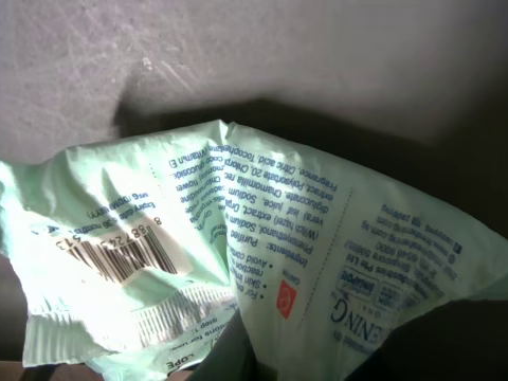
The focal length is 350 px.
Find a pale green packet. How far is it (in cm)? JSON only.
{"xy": [262, 233], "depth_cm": 8.1}
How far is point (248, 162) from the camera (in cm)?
8.2
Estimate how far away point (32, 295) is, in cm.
9.7
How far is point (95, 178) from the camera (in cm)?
8.7
